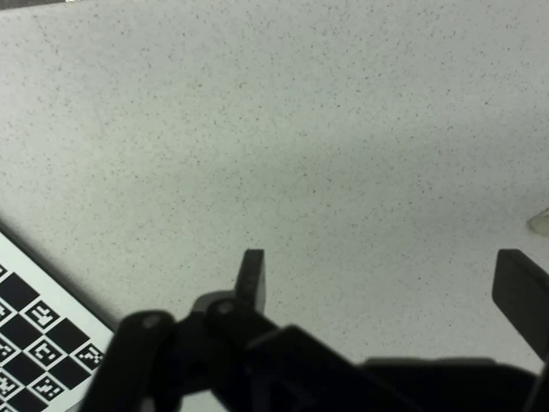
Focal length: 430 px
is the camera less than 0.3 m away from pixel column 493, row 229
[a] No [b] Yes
[a]
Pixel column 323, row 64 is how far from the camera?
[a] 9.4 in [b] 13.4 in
[b]
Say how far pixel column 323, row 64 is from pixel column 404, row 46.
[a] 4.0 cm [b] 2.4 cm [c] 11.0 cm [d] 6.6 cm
[d]
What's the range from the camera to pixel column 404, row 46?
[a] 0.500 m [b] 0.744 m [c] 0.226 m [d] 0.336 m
[d]
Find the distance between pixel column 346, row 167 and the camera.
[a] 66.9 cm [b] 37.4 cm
[b]
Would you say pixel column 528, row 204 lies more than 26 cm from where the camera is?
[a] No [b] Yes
[b]
